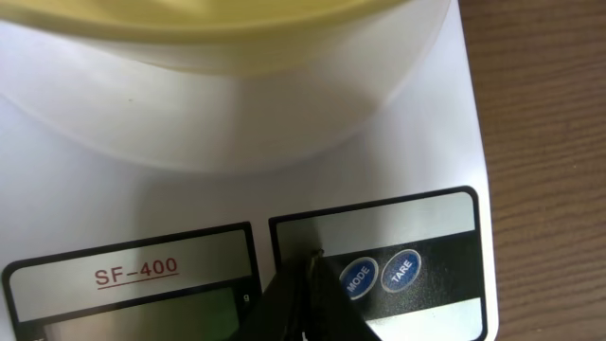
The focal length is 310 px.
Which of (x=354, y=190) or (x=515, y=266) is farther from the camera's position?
(x=515, y=266)

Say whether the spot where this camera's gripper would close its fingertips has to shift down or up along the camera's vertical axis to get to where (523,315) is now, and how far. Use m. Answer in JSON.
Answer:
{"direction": "down", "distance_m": 0.025}

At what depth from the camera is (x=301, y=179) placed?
0.304 ft

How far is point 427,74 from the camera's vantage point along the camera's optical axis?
0.098 m

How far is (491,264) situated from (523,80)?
0.079 m

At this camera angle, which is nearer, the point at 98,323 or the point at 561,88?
the point at 98,323

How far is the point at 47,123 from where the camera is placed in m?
0.079

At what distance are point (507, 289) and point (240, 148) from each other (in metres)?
0.120

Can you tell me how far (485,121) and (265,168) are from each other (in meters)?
0.094

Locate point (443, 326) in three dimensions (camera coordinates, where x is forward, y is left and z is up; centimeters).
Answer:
(10.3, -4.6, -5.2)

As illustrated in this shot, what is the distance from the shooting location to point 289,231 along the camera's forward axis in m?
0.093

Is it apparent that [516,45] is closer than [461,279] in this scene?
No

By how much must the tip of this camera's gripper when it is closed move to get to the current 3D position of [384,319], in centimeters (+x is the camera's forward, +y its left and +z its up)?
(0.5, -2.7, -1.5)

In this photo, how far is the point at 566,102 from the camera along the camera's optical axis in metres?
0.130

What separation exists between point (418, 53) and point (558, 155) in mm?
84

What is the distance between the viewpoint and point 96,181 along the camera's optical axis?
0.085 metres

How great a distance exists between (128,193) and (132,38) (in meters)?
0.045

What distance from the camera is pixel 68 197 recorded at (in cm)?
8.4

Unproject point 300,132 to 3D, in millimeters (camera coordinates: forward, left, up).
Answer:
(89, 1, 11)

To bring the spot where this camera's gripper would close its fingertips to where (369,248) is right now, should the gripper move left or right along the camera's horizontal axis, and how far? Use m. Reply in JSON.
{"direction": "right", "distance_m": 0.021}

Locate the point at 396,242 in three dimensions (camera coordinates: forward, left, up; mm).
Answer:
(98, -29, -23)

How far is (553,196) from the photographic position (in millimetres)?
127

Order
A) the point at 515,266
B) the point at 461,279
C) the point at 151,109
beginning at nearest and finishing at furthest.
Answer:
the point at 151,109 → the point at 461,279 → the point at 515,266

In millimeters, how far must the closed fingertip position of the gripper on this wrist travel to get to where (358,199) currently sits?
30

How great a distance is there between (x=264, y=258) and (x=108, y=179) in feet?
0.163

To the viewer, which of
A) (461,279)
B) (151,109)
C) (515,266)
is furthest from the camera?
(515,266)

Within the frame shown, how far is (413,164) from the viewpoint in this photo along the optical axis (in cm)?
9.7
